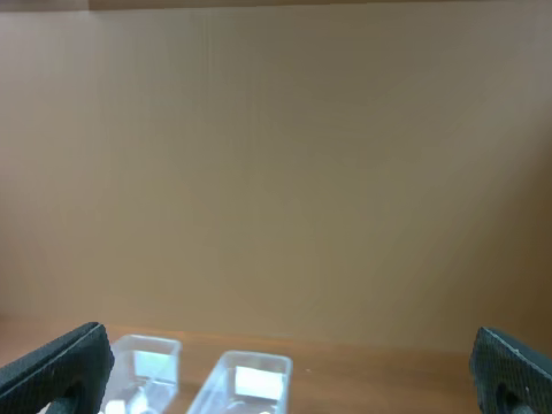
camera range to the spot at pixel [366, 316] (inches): 33.7
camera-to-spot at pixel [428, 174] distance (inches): 29.8
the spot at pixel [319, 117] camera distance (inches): 30.2
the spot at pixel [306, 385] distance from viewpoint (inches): 29.5
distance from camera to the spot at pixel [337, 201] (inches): 31.6
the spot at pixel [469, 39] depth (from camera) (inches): 26.9
